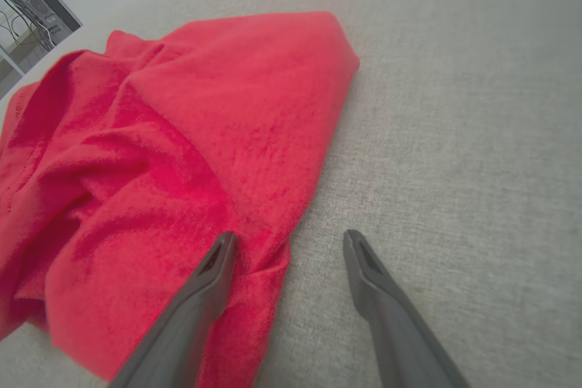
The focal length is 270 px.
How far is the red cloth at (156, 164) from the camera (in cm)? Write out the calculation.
True span ≈ 16.3 cm
Opposite edges: (91, 370), (203, 21)
Span in pixels = √((203 − 91)² + (370 − 21)²) = 367 px
Distance from the camera = focal length × true span ÷ span in pixels = 270 × 16.3 ÷ 367 = 12.0 cm
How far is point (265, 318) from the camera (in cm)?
9.5
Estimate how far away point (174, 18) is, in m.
0.278
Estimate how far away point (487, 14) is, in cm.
12.3
